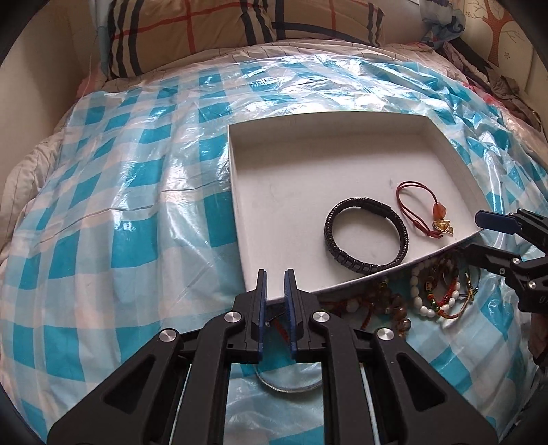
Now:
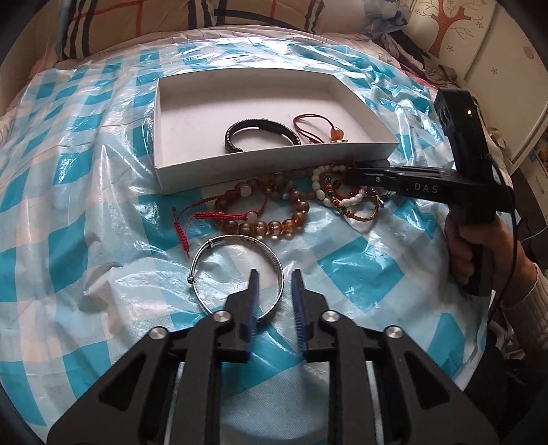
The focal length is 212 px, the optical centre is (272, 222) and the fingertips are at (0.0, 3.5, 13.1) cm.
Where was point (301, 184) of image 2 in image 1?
[399, 289]
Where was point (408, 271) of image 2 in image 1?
[477, 380]
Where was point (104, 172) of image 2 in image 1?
[176, 271]
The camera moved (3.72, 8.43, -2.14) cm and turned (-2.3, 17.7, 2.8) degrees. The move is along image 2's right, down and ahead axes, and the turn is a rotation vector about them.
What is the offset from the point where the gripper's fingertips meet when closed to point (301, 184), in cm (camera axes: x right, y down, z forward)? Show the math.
Same point in image 1: (399, 289)
Lens distortion: too large to triangulate
Estimated depth: about 20.1 cm
Right of the camera = (x - centre x) * depth / focal length = (301 - 272) * 20.1 / 212 = 2.7 cm
Down from the camera = (y - centre y) * depth / focal length = (184 - 222) * 20.1 / 212 = -3.6 cm
Offset = (right, down, depth) - fingertips = (2.7, -3.6, 20.1) - (0.0, 3.5, 13.1) = (2.7, -7.1, 7.0) cm
Between the fingers? no
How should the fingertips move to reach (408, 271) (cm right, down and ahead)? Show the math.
Same point in image 1: (477, 380)
Lens distortion: too large to triangulate
Estimated depth: about 15.0 cm
Right of the camera: about 11.6 cm
Down from the camera: about 4.2 cm
Offset = (right, down, depth) - fingertips = (11.6, 4.2, 15.0) - (0.0, 3.5, 13.1) = (11.6, 0.7, 1.9) cm
Between the fingers? no
